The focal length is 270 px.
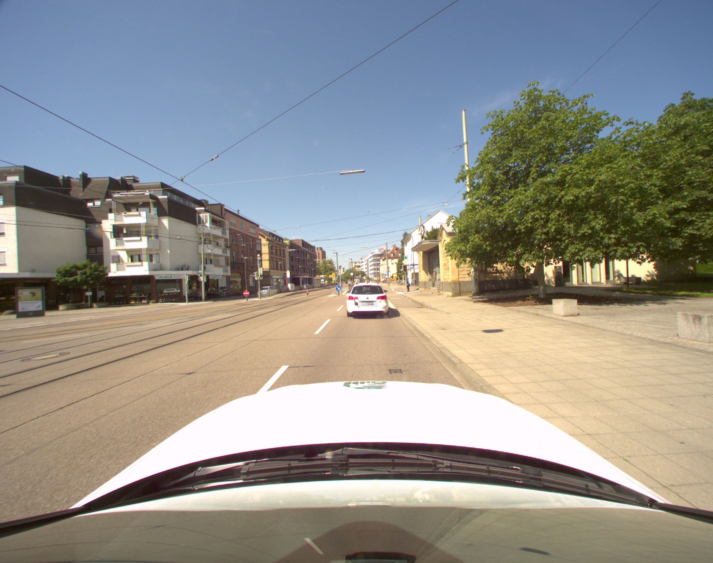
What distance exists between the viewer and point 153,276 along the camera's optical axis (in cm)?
3123

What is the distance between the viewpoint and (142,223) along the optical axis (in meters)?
29.5

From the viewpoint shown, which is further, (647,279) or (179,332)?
(647,279)

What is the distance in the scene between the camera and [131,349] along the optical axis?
7.10 metres

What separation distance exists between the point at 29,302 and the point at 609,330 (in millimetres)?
35114

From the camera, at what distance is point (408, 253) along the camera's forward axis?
52.6 meters

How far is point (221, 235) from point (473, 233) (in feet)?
123

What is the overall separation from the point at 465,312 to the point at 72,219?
4240cm

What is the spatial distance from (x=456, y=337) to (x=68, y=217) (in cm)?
4292

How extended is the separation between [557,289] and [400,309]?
11007mm

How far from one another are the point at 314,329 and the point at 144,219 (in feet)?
104

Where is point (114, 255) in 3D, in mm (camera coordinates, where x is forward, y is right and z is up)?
(29944, -27752, 2681)

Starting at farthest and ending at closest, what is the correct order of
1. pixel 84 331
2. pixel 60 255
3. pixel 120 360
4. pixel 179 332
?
pixel 60 255 → pixel 84 331 → pixel 179 332 → pixel 120 360

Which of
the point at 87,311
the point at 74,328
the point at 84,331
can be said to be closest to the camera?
the point at 84,331

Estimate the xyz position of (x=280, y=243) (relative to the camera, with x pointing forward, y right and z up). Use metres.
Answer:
(69.69, -21.04, 9.29)

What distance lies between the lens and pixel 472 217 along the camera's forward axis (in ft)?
38.9

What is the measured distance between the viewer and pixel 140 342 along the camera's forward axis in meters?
7.94

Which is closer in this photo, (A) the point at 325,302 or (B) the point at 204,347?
(B) the point at 204,347

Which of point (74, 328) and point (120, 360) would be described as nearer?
point (120, 360)

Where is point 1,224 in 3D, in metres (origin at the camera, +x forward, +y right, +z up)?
(25.52, -34.47, 5.24)

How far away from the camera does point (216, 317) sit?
13690 millimetres

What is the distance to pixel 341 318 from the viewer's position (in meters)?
10.9

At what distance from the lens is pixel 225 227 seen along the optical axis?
40.9 meters
